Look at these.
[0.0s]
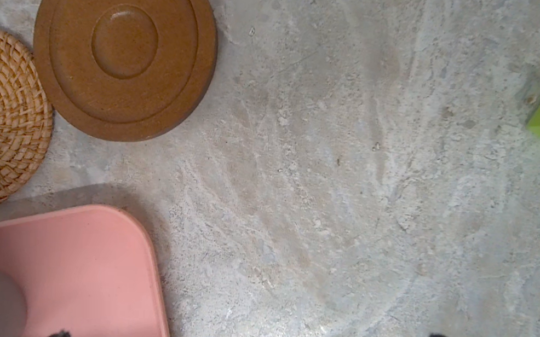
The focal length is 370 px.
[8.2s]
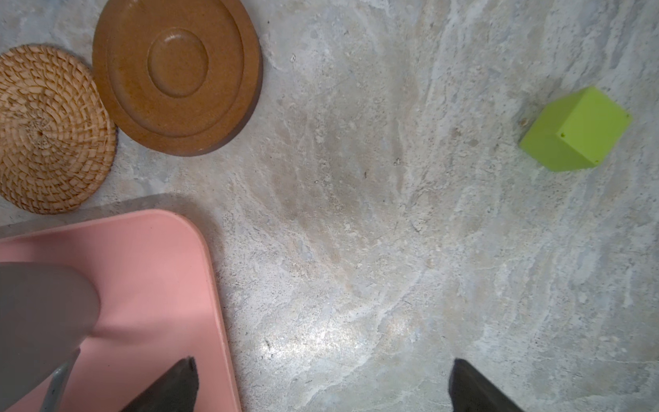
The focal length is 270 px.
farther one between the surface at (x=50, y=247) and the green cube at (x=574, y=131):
the surface at (x=50, y=247)
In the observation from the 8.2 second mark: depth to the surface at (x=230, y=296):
19 centimeters
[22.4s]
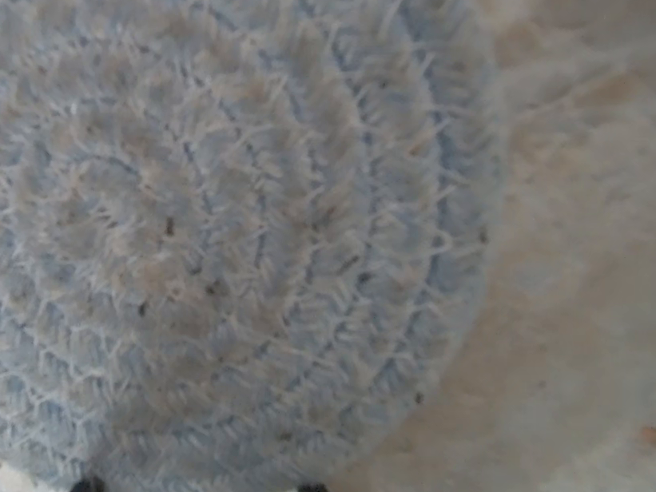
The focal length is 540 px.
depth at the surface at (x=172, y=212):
8 centimeters
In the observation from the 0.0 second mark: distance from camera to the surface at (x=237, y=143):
22 centimeters
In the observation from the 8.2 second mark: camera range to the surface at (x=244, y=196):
18 centimeters
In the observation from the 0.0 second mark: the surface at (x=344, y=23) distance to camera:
21 centimeters
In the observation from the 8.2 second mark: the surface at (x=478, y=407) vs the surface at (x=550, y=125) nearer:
the surface at (x=478, y=407)
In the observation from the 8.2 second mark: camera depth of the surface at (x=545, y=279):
19 centimeters
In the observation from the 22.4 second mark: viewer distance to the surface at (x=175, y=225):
8 centimeters
